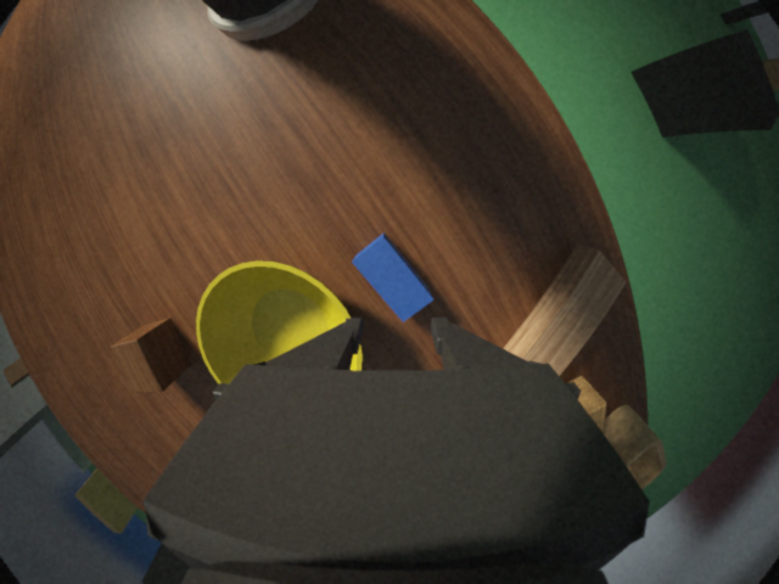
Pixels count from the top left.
Relative to the gripper, how far over to the left or right is the block at column 393, row 278? Tell me briefly.

0.2 centimetres left, roughly.

In the wrist camera image, what side-to-side and up-down translation aligns the tool tip with the spot at pixel column 497, row 161? Tell me briefly.

6.6 centimetres right and 8.7 centimetres up, then it's aligned.

How far ahead of the fingertips is the block at column 569, row 310, measured along the gripper's pointing direction? Tell me briefly.

About 3.7 centimetres.

Gripper needs to go left or right to reach the block at column 569, row 310? Tell me briefly.

Going by the photo, right.

What's the along-axis gap between the gripper tips and the bowl at column 263, row 315? Tell me briefly.

Something like 5.7 centimetres.

In gripper-forward terms, how far away is the spot at pixel column 274, row 218 from the tips? Tell me briefly.

Close to 6.2 centimetres.

How far is the cube at column 151, row 357 displaced sideways from the gripper fingers? Answer in a sentence.

I'd say 19.2 centimetres left.

